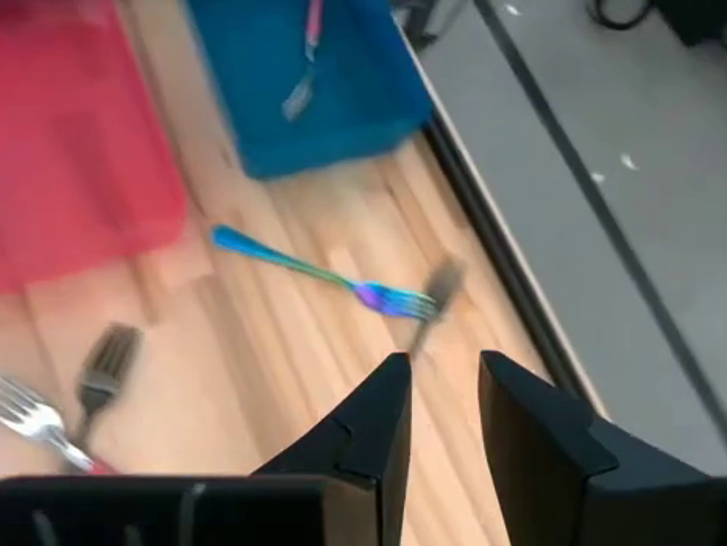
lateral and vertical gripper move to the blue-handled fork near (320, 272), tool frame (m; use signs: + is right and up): -0.085, -0.096
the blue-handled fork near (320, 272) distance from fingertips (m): 0.361
